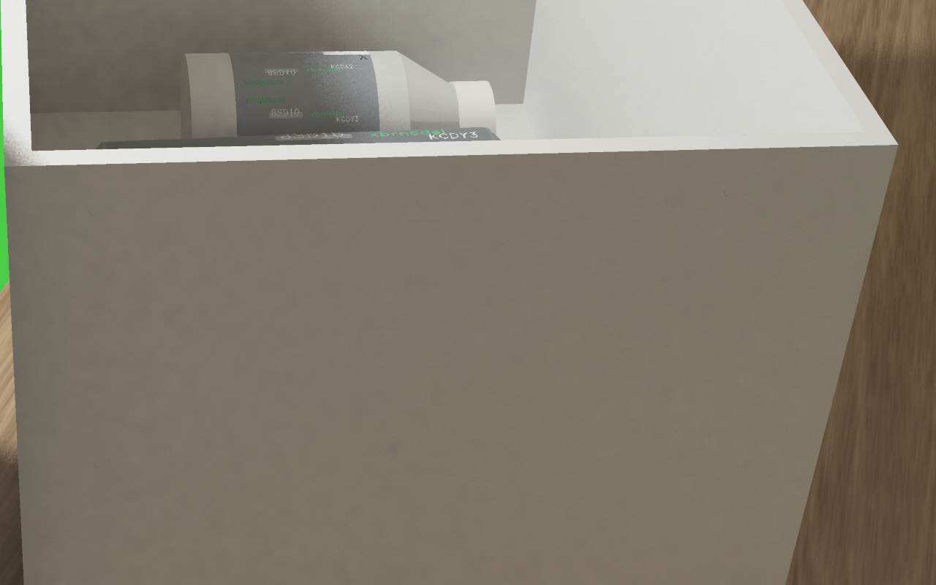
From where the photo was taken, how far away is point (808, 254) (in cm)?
48.1

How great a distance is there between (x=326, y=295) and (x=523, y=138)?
32.2 cm

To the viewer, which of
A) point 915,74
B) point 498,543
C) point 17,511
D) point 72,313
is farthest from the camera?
point 915,74

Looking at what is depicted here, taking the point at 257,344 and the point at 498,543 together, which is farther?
the point at 498,543

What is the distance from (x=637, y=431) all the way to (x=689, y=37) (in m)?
0.141

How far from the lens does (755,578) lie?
544 mm

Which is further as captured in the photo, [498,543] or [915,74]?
[915,74]

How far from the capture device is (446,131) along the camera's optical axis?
66.7 cm

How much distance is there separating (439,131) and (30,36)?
6.62 inches

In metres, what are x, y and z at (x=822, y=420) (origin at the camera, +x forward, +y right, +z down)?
(0.514, 0.090, 0.032)

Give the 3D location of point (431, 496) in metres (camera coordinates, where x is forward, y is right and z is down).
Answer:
(0.504, -0.009, 0.050)

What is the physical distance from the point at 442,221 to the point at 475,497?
0.280 ft

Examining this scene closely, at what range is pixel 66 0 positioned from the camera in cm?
72.9

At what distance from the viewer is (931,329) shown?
70.2 centimetres

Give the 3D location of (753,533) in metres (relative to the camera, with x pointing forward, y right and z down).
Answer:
(0.534, 0.075, 0.063)

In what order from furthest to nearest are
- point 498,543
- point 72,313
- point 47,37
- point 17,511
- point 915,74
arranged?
point 915,74, point 47,37, point 17,511, point 498,543, point 72,313

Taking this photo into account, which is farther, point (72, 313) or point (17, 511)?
point (17, 511)

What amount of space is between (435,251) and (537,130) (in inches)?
12.56

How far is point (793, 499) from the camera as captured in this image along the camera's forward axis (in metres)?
0.529

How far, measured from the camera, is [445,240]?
45.8 cm

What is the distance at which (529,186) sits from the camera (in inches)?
17.84

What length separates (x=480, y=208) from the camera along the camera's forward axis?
0.454 metres

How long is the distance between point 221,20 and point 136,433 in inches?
11.93
